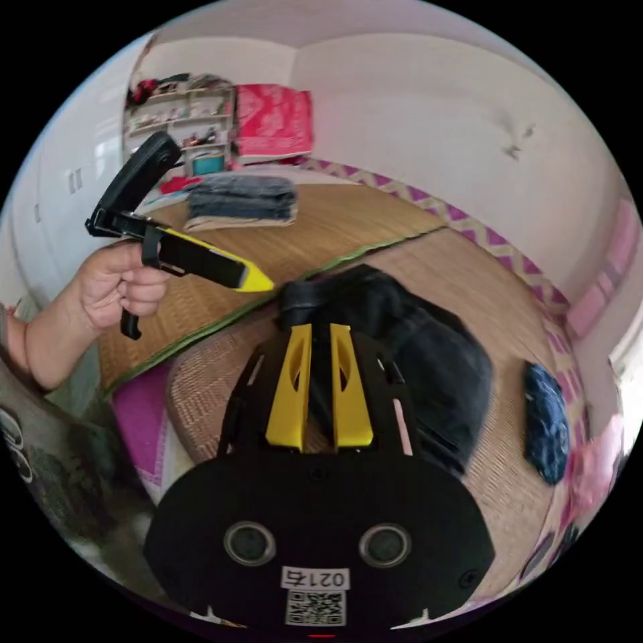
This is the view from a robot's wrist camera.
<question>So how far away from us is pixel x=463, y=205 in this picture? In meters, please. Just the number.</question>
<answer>1.359</answer>
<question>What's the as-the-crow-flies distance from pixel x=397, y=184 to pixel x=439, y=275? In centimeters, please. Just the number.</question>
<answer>173.1</answer>
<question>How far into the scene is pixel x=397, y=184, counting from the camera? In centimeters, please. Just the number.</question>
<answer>169.3</answer>
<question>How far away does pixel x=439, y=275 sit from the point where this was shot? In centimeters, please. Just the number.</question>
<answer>70.5</answer>
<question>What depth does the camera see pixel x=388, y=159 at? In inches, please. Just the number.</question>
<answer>62.6</answer>
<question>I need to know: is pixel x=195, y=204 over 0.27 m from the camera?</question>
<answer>Yes</answer>
